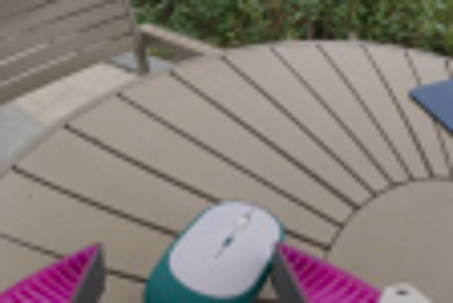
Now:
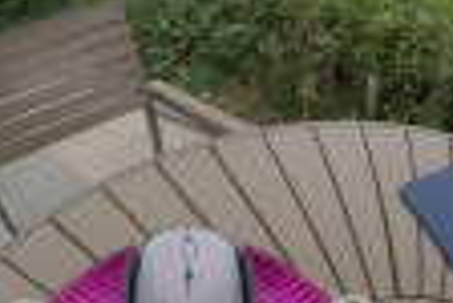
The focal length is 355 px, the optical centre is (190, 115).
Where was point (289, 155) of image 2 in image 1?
[301, 64]
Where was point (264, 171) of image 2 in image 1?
[280, 76]
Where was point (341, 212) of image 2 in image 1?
[362, 108]
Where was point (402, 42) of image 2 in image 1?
[382, 2]
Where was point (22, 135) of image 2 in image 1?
[11, 78]
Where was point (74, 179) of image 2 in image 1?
[56, 140]
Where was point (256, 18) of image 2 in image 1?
out of view
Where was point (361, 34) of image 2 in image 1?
out of view
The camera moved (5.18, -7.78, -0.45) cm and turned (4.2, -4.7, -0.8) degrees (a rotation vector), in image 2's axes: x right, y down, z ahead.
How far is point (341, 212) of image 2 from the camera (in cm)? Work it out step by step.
In image 1: (362, 108)
Lens distortion: too large to triangulate
Estimated depth ≈ 32.4 cm
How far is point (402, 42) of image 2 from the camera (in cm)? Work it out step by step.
In image 1: (382, 2)
Lens distortion: too large to triangulate
Estimated depth ≈ 131.4 cm
